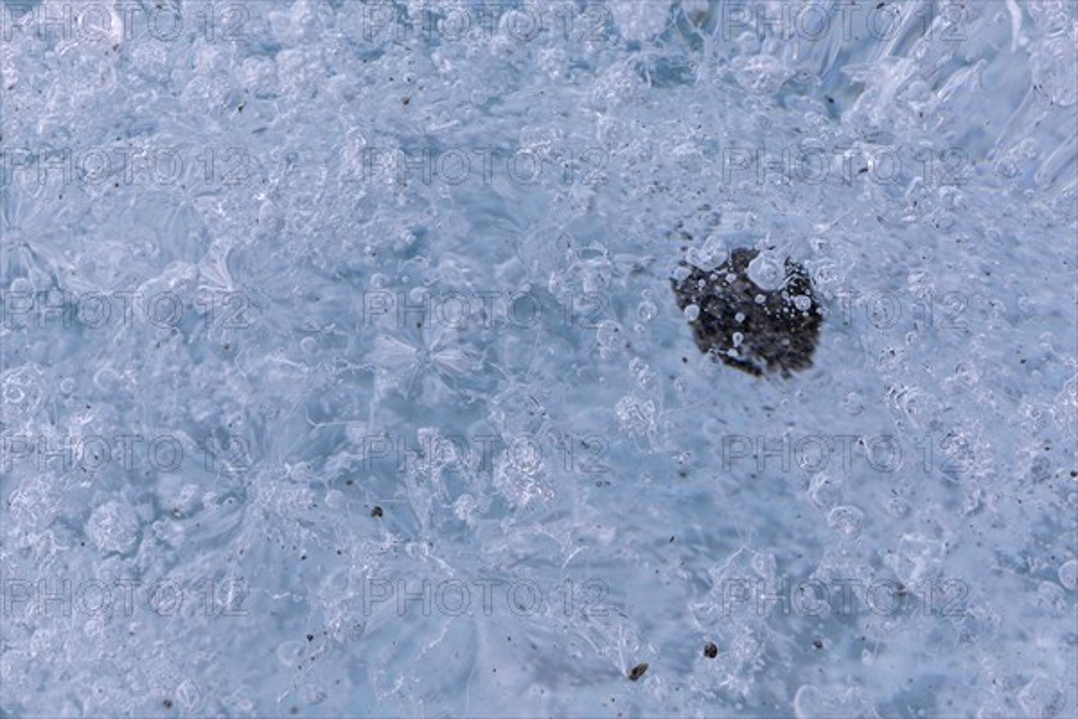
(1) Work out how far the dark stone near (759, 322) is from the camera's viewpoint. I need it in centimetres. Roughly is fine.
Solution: I'd estimate 48 cm.
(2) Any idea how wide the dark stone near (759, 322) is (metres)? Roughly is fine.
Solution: I'd estimate 0.05 m.
